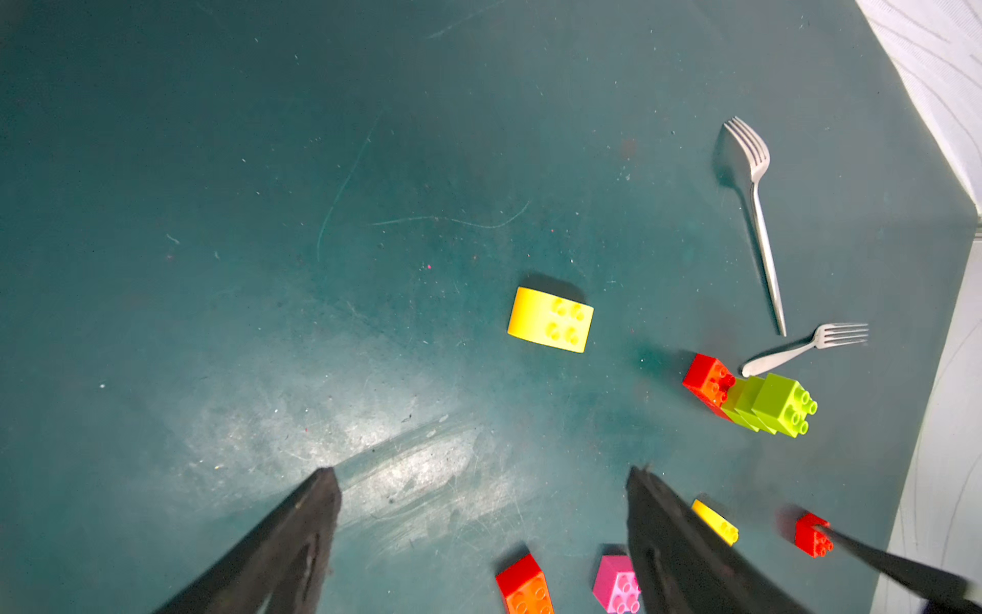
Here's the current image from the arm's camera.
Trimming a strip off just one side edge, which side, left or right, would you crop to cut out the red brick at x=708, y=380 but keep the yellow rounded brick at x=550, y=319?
right
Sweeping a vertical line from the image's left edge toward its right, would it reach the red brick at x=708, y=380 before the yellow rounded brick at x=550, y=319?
no
